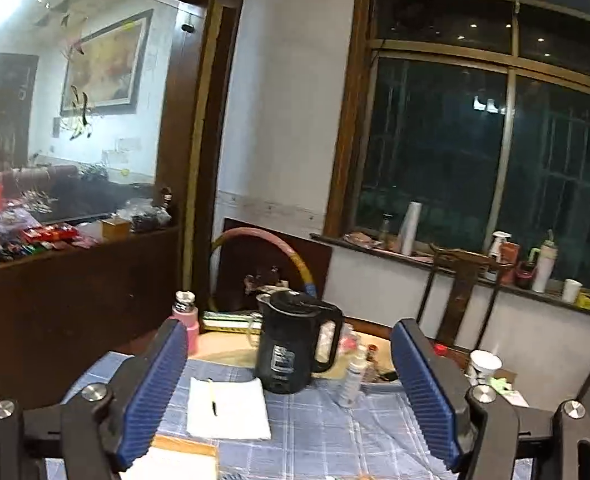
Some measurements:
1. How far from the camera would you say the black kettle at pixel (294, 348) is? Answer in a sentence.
The photo places the black kettle at pixel (294, 348) at a depth of 0.8 meters.
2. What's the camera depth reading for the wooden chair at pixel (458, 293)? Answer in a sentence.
Seen from the camera, the wooden chair at pixel (458, 293) lies at a depth of 1.6 meters.
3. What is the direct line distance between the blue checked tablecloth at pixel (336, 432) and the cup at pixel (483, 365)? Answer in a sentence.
The distance from the blue checked tablecloth at pixel (336, 432) to the cup at pixel (483, 365) is 0.4 meters.
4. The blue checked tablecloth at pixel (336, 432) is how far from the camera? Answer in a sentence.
The distance between the lens and the blue checked tablecloth at pixel (336, 432) is 0.7 meters.
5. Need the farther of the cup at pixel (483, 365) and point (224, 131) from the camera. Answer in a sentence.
In this photo, of the cup at pixel (483, 365) and point (224, 131), the more distant one is point (224, 131).
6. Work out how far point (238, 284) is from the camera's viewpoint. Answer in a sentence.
Along the camera's viewing axis, point (238, 284) is 2.2 meters out.
